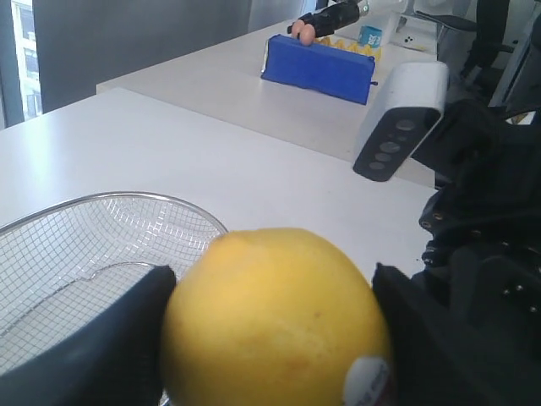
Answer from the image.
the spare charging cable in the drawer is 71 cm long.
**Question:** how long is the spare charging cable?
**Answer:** 71 cm

**Question:** farther from camera: the spot at (x=355, y=74) or the spot at (x=141, y=199)?
**Answer:** Between the spot at (x=141, y=199) and the spot at (x=355, y=74), the one that lies farther from the camera is the spot at (x=355, y=74).

**Question:** What depth does the camera see the lemon located at (x=275, y=318) at?
**Answer:** Looking through the camera, the lemon located at (x=275, y=318) is about 8.8 cm away.

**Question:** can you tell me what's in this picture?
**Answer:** a gripper is holding a yellow, rounded object close to the camera, with a wire mesh basket on a white table, a black and white robot arm on the right and a blue box in the background.

**Question:** Give the depth of the blue box located at (x=319, y=70) relative to the camera.
**Answer:** In this image, the depth of the blue box located at (x=319, y=70) is roughly 103.3 cm.

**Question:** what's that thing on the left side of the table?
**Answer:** a round wire mesh basket

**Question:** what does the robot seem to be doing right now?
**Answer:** holding something it's picked up

**Question:** Camera-to-spot at (x=403, y=267) range?
**Answer:** From the lens, the spot at (x=403, y=267) is about 49.7 cm away.

